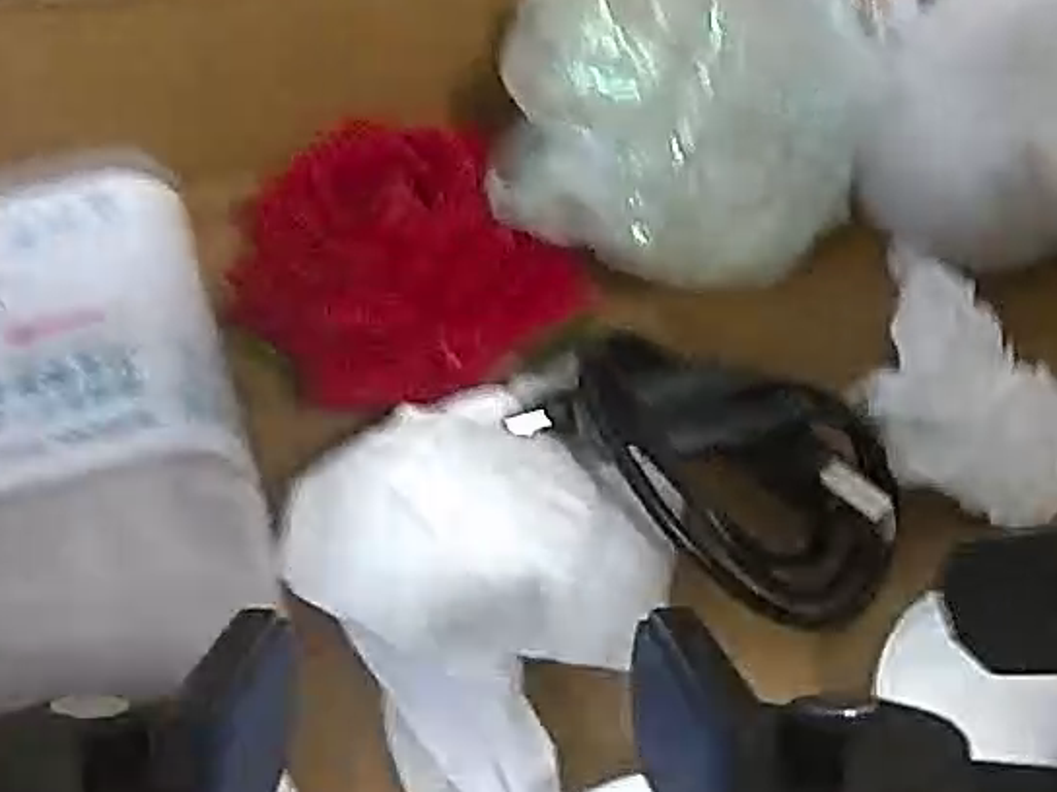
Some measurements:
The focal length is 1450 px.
Question: After rotating the picture a whole turn, is the green wrapper ball near x=673, y=125 on the left or right of the red flower near x=393, y=276?
Answer: Right.

Question: Would a left-to-right scan of this photo reach the red flower near x=393, y=276 before the green wrapper ball near x=673, y=125?
Answer: Yes.

